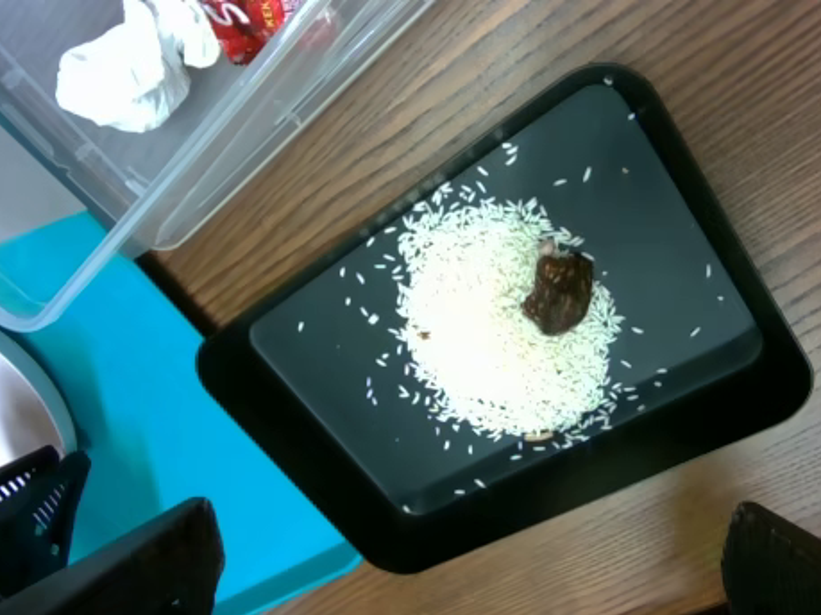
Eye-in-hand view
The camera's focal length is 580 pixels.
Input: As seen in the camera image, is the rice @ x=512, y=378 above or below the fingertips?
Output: above
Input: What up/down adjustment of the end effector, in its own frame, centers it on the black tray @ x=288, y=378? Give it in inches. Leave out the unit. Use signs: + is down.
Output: 4.3
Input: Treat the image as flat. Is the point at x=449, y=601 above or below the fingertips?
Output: below
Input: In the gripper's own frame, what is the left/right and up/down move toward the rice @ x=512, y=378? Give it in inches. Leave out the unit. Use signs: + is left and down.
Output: -0.9, 3.8
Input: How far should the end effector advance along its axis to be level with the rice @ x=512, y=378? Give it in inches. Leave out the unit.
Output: 8.4
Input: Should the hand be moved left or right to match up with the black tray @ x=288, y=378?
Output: left
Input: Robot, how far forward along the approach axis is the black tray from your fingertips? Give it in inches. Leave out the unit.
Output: 9.3
